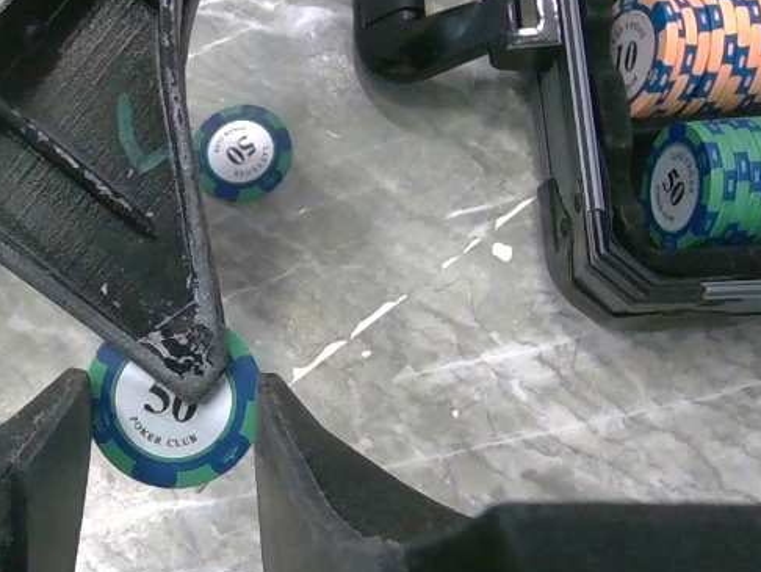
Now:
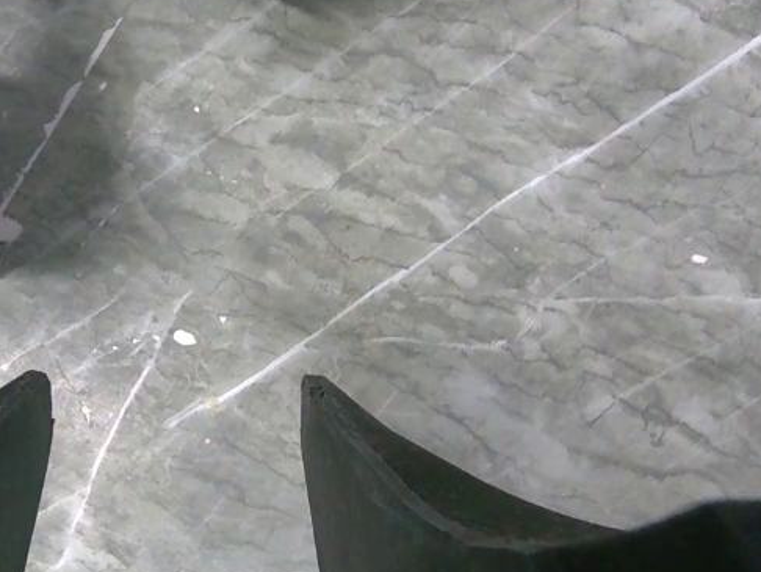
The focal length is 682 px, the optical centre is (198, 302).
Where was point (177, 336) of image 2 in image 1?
out of view
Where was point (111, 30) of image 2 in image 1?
[391, 304]
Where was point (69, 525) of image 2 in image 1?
out of view
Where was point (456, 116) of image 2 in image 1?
hidden
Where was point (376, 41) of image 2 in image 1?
[664, 417]
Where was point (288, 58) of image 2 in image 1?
[566, 400]
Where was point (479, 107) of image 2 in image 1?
out of view
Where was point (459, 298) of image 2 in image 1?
out of view
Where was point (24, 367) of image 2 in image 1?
out of view
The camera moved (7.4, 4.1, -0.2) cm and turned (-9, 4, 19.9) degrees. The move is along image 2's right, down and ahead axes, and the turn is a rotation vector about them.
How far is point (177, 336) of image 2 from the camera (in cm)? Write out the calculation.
In image 1: out of view, so can't triangulate
Depth ≈ 24.5 cm
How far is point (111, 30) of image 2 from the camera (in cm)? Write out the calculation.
In image 1: (391, 304)
Lens distortion: small
Without the rotation = (391, 304) rotated by (9, -4, -19.9) degrees = (315, 141)
Parallax in x = 315 - 111 = 204 px
Pixels from centre = 315 - 198 = 117 px
Depth = (focal length × move right - pixels from centre × move ahead) / parallax = (682 × 7.4 - 117 × (-0.2)) / 204 = (5046.8 - (-23.4)) / 204 = 5070.2 / 204 = 24.9 cm
